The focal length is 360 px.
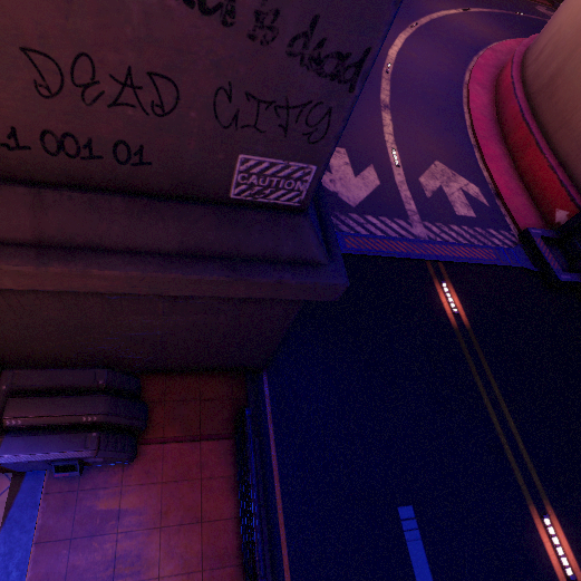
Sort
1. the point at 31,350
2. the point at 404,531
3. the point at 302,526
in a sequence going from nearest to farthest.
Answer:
1. the point at 31,350
2. the point at 302,526
3. the point at 404,531

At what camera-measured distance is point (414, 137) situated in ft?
55.3

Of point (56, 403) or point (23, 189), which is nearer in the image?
point (23, 189)

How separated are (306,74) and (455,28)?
107 feet

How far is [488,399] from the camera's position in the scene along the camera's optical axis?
9835mm

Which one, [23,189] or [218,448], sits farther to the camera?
[218,448]

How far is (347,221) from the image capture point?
40.2ft

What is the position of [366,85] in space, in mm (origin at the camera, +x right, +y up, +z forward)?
(3688, 10148, 18455)

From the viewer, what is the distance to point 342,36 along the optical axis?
3.06 m

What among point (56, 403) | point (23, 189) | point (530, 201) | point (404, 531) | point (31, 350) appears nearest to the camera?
point (23, 189)

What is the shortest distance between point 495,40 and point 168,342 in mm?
35124

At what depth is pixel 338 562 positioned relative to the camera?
6.62m

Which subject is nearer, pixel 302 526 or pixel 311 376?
pixel 302 526

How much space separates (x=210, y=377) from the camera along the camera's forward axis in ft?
25.1

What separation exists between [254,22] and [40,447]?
5983 mm

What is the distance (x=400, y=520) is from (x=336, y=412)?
2469mm

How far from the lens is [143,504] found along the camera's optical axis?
6.00 m

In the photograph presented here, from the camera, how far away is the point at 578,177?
50.1 ft

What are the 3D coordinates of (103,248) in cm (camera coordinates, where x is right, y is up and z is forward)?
(-219, 49, 405)

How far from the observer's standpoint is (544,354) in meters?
11.5

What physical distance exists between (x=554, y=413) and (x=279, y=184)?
1062 cm

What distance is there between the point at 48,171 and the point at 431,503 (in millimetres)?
9105

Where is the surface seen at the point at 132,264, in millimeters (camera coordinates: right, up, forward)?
(-1875, 296, 4102)
